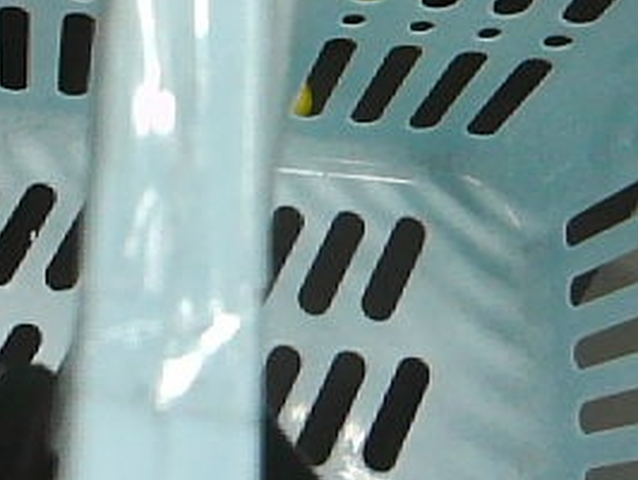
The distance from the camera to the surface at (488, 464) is 34 cm.
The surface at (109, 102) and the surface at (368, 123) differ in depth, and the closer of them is the surface at (109, 102).
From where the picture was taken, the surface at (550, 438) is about 34 cm away.
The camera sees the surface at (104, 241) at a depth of 9 cm.
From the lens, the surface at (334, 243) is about 35 cm away.
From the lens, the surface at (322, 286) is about 35 cm away.
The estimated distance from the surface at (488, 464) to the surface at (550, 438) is 2 cm.
